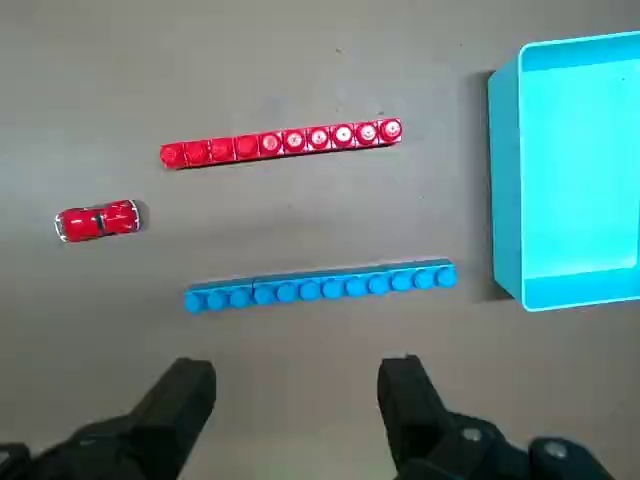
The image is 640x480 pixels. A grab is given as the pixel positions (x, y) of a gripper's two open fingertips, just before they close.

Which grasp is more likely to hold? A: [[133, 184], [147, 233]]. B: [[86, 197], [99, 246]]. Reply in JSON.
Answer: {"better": "B", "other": "slips"}

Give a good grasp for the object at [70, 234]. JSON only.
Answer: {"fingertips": [[93, 200], [104, 243]]}

